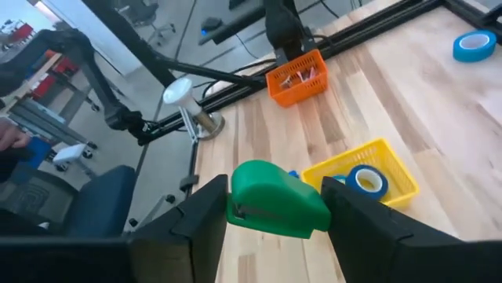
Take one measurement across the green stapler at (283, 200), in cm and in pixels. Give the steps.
True size ≈ 3.8 cm
Edge pixels: (232, 188), (329, 211)
Apparent size = sqrt((329 - 232)^2 + (211 - 188)^2) = 100 px
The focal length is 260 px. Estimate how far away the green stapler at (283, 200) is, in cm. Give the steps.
Depth = focal length * true size / apparent size = 260 * 3.8 / 100 = 9.9 cm
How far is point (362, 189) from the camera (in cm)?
40.0
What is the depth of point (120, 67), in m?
4.264
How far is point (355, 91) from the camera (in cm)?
59.3
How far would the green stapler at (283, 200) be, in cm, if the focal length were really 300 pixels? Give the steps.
Depth = focal length * true size / apparent size = 300 * 3.8 / 100 = 11.4 cm
